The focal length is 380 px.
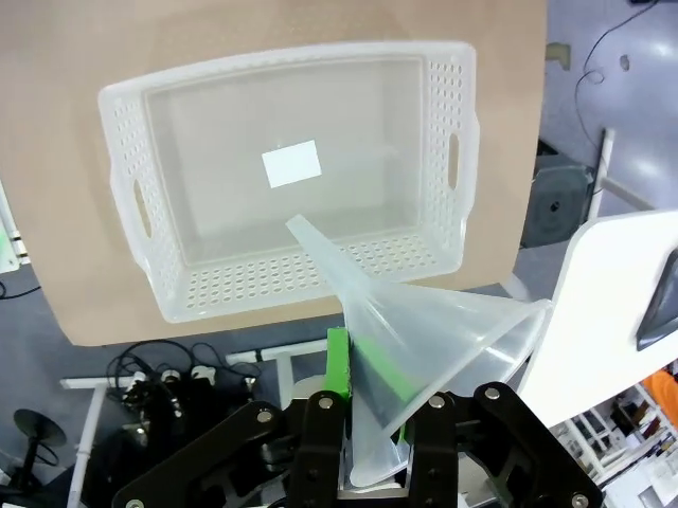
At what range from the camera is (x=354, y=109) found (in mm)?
335

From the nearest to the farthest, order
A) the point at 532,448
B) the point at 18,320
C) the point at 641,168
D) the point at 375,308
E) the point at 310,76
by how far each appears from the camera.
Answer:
the point at 532,448 → the point at 375,308 → the point at 310,76 → the point at 18,320 → the point at 641,168

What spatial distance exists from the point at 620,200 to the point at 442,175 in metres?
1.820

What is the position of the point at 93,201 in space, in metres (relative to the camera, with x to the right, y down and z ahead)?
(-0.243, -0.059, 0.320)

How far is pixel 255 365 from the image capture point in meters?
1.620

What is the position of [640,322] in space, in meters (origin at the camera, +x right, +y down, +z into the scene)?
(0.671, 0.137, 0.664)

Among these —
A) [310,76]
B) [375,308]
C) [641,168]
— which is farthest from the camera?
[641,168]

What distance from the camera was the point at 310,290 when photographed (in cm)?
34.6

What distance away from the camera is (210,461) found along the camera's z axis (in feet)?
0.265

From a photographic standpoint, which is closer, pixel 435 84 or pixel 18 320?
pixel 435 84

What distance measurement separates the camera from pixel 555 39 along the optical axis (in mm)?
1132

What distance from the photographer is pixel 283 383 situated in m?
1.458

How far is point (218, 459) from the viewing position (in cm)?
8.2

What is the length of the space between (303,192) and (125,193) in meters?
0.169

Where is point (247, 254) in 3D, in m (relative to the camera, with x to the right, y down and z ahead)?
(-0.096, -0.007, 0.389)

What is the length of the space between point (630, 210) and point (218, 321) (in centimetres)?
205.3

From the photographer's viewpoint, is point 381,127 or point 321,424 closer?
point 321,424

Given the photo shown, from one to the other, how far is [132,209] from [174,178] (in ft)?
0.241

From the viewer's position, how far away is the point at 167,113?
0.300m

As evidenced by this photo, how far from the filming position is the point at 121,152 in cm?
24.6

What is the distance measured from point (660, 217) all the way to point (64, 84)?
2.872 ft

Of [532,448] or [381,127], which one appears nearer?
[532,448]
